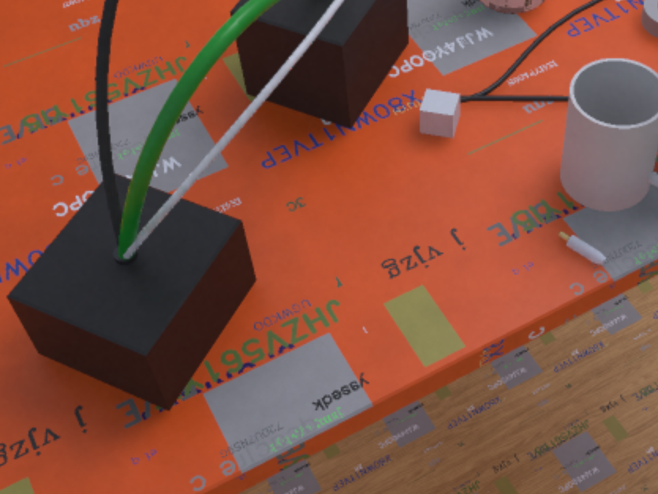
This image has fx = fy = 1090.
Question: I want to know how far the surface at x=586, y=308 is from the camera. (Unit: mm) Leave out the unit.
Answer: 881

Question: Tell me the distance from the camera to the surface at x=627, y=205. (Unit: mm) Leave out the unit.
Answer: 907

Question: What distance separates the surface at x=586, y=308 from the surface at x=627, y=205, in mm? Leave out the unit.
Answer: 98

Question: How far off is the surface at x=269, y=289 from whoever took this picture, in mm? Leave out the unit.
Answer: 894

